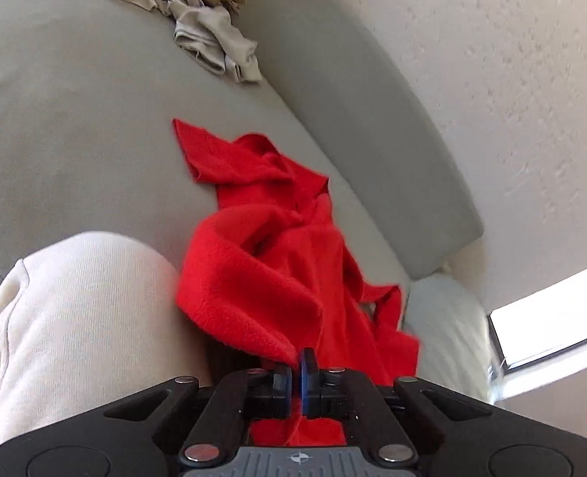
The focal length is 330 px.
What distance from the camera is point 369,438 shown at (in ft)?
0.196

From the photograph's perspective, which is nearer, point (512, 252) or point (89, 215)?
point (89, 215)

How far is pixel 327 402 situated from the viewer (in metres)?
0.096

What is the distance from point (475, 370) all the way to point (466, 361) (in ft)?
0.120

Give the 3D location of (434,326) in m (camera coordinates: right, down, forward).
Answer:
(0.292, 0.178, 0.624)

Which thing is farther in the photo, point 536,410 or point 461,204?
point 536,410

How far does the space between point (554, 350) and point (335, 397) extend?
1494 mm

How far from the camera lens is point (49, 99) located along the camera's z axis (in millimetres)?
186

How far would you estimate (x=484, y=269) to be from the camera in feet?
2.953

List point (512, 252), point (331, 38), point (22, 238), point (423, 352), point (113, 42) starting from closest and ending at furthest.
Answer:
point (22, 238) < point (113, 42) < point (423, 352) < point (331, 38) < point (512, 252)

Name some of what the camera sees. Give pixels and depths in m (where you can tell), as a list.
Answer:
- grey sofa seat [66,133]: 0.192 m
- crumpled red fleece garment [271,253]

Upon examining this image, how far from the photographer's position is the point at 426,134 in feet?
2.262

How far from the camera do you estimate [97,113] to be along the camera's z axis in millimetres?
225

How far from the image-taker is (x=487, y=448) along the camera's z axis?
50 millimetres

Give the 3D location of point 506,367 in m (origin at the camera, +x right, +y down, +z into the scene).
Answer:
(0.935, 0.538, 1.143)

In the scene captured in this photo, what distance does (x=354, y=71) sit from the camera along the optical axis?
65.5 cm

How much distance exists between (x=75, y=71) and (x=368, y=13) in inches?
28.94

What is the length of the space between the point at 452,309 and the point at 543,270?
1.460 feet
